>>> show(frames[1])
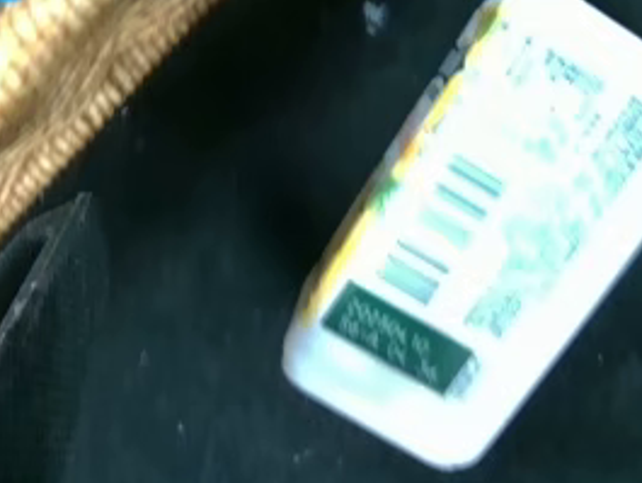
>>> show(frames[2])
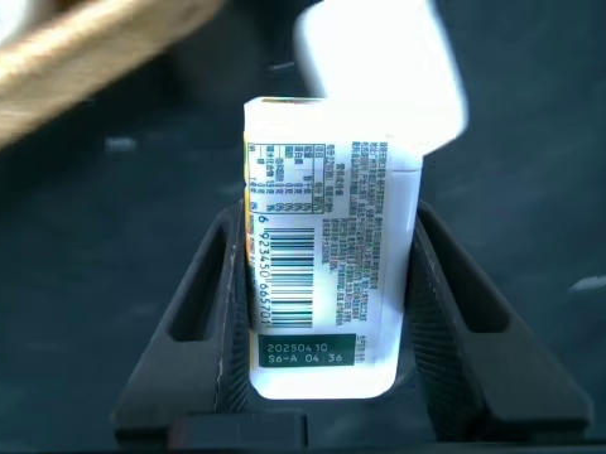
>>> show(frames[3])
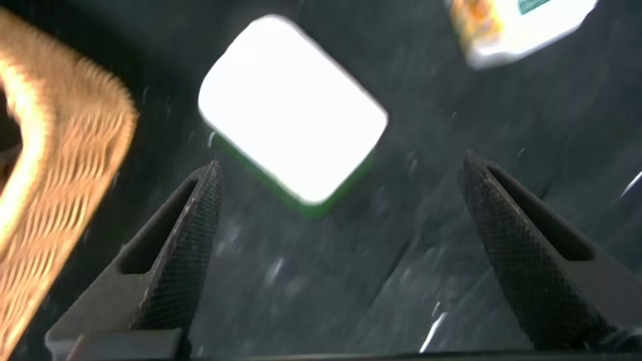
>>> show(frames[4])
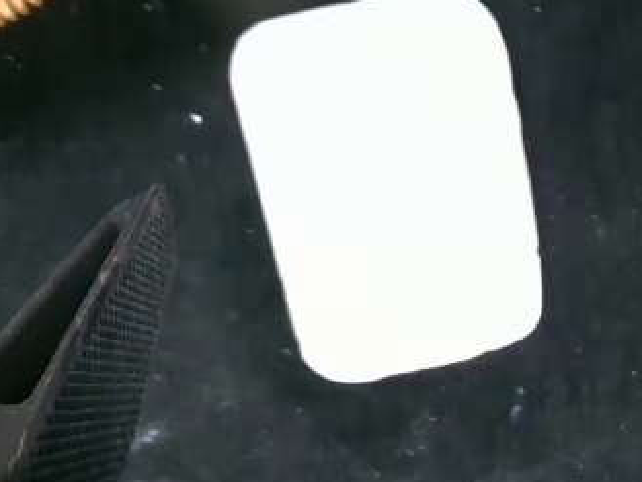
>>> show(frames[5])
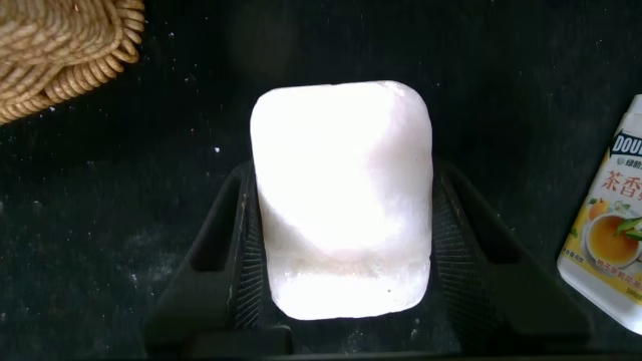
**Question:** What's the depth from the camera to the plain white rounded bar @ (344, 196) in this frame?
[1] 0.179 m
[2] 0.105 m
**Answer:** [2] 0.105 m

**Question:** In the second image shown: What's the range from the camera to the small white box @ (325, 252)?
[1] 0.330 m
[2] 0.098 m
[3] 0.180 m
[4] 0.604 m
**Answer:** [2] 0.098 m

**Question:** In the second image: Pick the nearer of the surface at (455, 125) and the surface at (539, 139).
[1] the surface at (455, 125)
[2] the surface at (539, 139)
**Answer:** [1] the surface at (455, 125)

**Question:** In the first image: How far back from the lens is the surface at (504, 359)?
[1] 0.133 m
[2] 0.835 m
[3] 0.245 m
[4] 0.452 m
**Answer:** [1] 0.133 m

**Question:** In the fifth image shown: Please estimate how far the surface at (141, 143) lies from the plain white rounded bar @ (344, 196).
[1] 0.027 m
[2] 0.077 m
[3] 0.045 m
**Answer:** [2] 0.077 m

